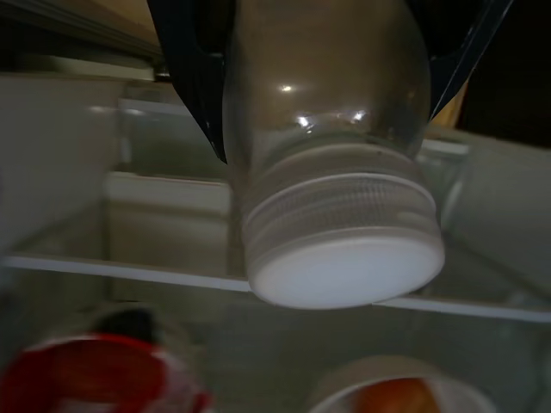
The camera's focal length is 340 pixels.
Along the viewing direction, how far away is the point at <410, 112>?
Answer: 0.070 m
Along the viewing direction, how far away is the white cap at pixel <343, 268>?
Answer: 0.063 m
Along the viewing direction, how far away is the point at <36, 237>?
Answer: 0.261 m
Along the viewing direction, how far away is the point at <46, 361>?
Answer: 0.200 m
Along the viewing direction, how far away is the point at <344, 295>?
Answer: 0.073 m
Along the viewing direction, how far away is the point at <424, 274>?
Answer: 0.068 m
